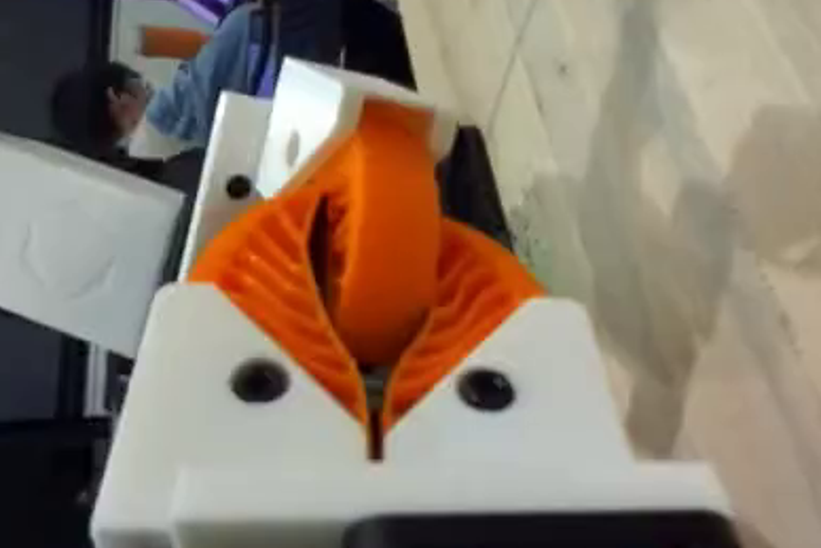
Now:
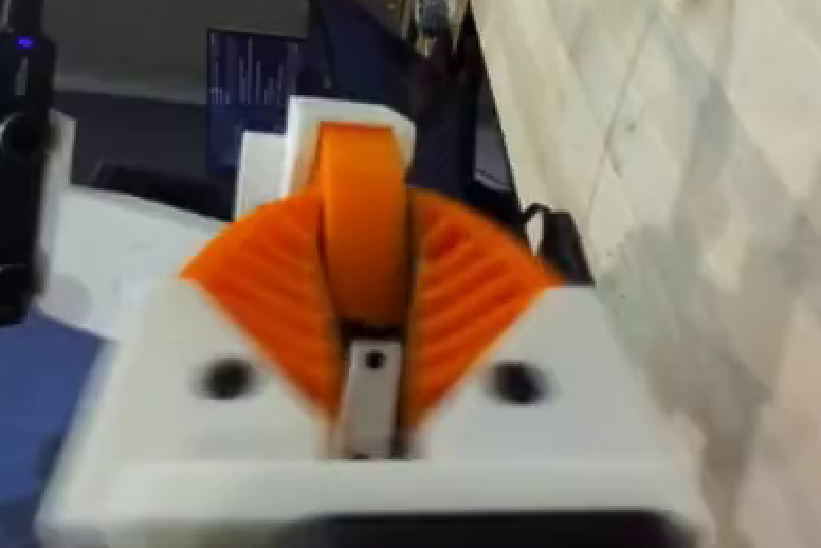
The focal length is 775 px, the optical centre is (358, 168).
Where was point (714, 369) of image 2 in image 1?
[634, 353]
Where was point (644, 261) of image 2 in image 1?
[562, 212]
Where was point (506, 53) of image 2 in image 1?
out of view
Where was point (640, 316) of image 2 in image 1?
[555, 266]
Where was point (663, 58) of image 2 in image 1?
[607, 7]
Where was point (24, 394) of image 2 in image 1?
out of view
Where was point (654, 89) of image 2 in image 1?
[593, 38]
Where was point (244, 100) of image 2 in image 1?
out of view
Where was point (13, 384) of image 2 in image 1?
out of view
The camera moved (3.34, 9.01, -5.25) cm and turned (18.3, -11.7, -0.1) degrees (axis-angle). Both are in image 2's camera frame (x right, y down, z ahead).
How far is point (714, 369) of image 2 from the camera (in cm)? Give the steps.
Match in image 1: (634, 353)
Lens distortion: small
Corrected for the turn = (634, 353) rotated by (-18.3, 11.7, 0.1) degrees = (892, 690)
Parallax in y = 690 - 369 = 321 px
Pixels from centre = 690 - 168 = 522 px
Depth = (focal length * move down - pixels from centre * move ahead) / parallax = (775 * 9.01 - 522 * (-5.25)) / 321 = (6982.75 - (-2740.5)) / 321 = 9723.25 / 321 = 30.3 cm
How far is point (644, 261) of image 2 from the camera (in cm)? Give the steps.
Match in image 1: (562, 212)
Lens distortion: small
Corrected for the turn = (562, 212) rotated by (-18.3, 11.7, 0.1) degrees = (769, 491)
Parallax in y = 491 - 261 = 230 px
Pixels from centre = 491 - 168 = 323 px
Depth = (focal length * move down - pixels from centre * move ahead) / parallax = (775 * 9.01 - 323 * (-5.25)) / 230 = (6982.75 - (-1695.75)) / 230 = 8678.5 / 230 = 37.7 cm
